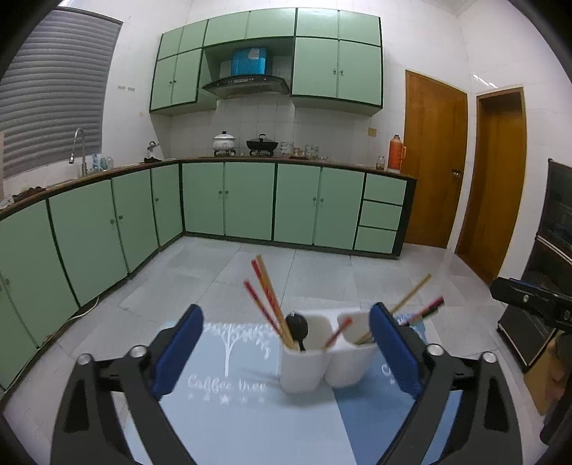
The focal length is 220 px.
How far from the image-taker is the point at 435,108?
5.447ft

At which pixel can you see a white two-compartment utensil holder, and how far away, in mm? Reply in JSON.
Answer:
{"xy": [322, 361], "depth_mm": 253}

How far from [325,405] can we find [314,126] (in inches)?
89.36

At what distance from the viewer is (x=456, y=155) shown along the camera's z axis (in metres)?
1.814

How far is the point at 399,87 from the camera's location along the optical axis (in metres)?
1.662

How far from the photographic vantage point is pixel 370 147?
2.001 metres

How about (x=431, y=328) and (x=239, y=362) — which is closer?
(x=239, y=362)

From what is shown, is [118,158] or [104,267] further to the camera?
[118,158]

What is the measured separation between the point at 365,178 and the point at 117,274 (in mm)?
1997

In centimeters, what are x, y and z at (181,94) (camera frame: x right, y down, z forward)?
(-103.8, -147.1, 161.6)

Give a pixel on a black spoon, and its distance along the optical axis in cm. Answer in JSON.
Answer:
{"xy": [297, 327], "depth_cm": 29.5}

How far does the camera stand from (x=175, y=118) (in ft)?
6.959

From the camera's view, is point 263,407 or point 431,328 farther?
point 431,328

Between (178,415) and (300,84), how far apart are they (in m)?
2.044

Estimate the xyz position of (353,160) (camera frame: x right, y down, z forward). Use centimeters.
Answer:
(69.2, -86.0, 207.9)

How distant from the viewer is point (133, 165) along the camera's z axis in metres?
1.340

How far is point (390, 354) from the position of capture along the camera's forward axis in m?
0.083

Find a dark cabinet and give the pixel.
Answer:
[551, 258]

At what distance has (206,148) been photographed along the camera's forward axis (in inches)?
88.14

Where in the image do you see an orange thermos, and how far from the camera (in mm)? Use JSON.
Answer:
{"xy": [395, 152], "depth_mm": 1624}

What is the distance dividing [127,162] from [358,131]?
2.355m
